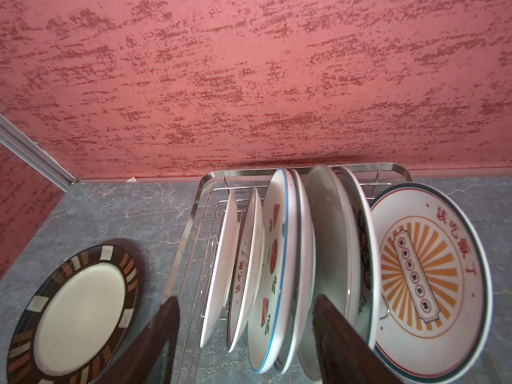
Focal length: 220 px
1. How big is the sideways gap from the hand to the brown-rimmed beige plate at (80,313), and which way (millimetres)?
Left 281 millimetres
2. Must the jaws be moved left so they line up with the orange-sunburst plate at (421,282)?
No
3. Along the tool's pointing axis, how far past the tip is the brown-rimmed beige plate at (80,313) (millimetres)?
About 176 millimetres
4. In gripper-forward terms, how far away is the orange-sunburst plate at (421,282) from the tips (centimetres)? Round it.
About 9 centimetres
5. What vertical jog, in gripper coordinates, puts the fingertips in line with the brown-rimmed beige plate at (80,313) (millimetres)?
Down 255 millimetres
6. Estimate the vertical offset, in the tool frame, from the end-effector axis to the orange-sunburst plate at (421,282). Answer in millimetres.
Down 86 millimetres
